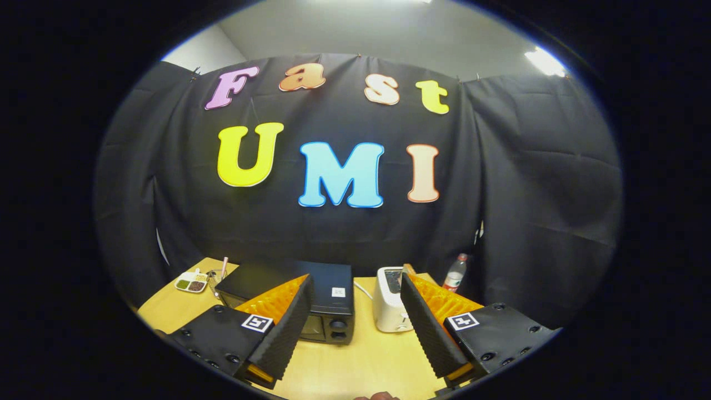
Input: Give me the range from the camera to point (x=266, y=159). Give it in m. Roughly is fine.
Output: 0.73 meters.
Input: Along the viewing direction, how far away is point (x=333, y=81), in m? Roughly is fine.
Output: 0.76 meters.
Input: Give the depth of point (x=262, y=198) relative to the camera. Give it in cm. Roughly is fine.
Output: 75 centimeters.
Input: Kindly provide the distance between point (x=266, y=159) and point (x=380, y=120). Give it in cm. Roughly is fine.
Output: 60 centimeters.
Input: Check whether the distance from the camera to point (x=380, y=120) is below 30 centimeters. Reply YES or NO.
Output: NO.
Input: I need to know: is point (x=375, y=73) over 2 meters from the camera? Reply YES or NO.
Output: NO.
